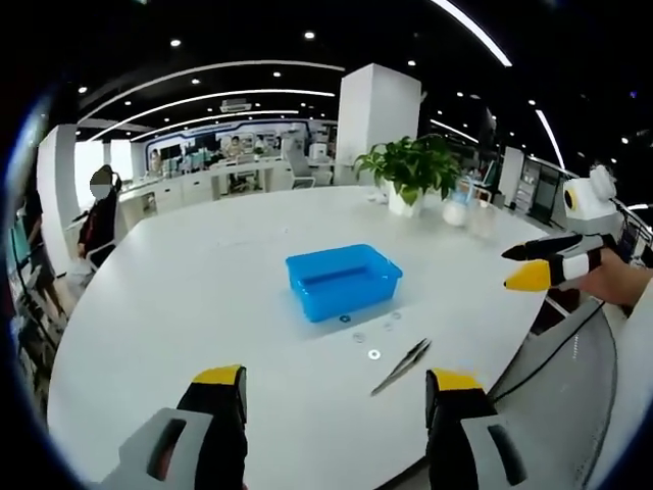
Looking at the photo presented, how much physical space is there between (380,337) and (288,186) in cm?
260.6

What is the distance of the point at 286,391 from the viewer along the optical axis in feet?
0.71

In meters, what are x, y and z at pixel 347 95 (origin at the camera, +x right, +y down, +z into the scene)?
(0.145, -2.606, 2.582)

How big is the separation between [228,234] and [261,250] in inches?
6.59

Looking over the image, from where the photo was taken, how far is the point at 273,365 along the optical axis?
244 mm

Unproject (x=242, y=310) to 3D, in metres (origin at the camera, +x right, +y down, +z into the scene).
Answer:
(-0.158, 0.077, 0.325)

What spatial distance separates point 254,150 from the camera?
13.948 feet

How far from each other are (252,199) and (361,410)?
939 millimetres

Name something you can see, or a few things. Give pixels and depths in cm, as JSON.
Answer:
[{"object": "tweezers", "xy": [401, 366], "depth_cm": 25.1}, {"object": "container", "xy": [344, 280], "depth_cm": 41.0}]

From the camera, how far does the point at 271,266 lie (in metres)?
0.44

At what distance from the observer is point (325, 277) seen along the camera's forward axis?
1.342ft

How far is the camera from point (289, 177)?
248.9cm

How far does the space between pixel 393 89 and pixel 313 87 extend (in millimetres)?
2121

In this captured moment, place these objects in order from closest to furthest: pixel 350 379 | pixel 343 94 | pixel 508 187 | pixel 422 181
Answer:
pixel 350 379, pixel 422 181, pixel 343 94, pixel 508 187

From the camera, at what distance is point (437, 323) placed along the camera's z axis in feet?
1.05

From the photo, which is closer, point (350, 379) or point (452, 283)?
point (350, 379)

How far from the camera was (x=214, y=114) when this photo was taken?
355.4cm

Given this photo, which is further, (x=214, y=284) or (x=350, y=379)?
(x=214, y=284)
